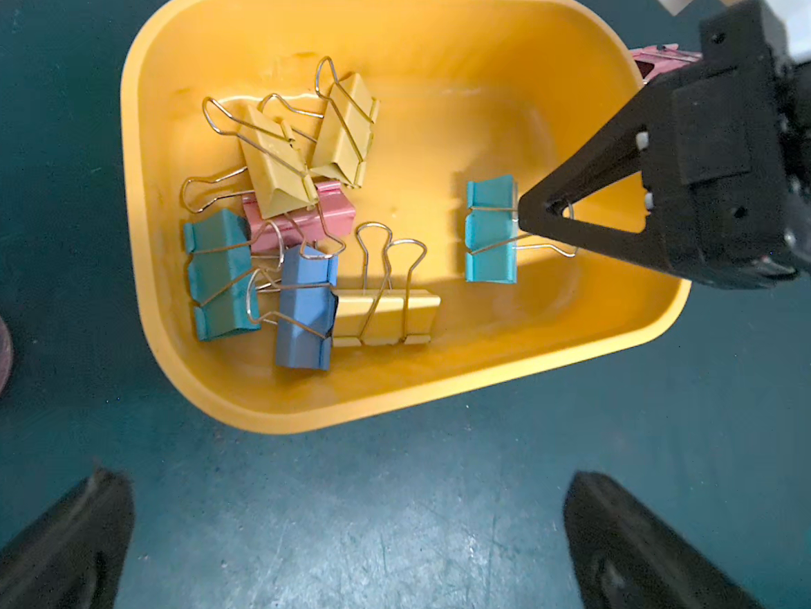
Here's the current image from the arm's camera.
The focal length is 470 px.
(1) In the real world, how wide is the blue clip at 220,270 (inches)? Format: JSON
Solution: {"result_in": 1.2}
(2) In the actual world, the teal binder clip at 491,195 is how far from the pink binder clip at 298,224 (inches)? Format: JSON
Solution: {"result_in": 4.3}
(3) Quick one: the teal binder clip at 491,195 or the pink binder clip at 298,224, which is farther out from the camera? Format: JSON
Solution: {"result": "teal binder clip"}
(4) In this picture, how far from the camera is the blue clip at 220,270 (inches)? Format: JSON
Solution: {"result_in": 8.0}
